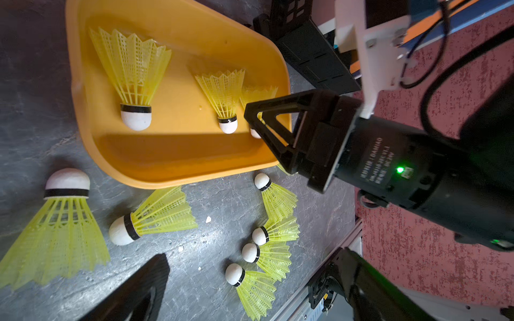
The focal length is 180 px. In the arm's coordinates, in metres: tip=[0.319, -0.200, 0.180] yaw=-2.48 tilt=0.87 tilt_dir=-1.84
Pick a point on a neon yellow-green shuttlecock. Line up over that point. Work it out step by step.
Neon yellow-green shuttlecock: pixel (163, 214)
Where the gripper would land: (173, 213)
Offset right in the picture ≈ -0.007 m
Offset up in the picture ≈ -0.001 m
Picture right, in the arm's axes = (cos(yaw), sin(yaw)) = (cos(-2.48), sin(-2.48)) = (-0.789, -0.614)
Picture up, in the arm's axes = (-sin(yaw), cos(yaw)) = (0.614, -0.789)
Move = offset right × picture right + offset up × picture up = -0.007 × (-0.789, -0.614) + (-0.001) × (0.614, -0.789) = (0.005, 0.005) m
Goal = tip + move = (0.319, -0.200) + (0.005, 0.005) = (0.324, -0.195) m
Distance to move = √(0.005² + 0.005²) = 0.007 m
Already lined up (within 0.02 m)? 0.007 < 0.02, so yes
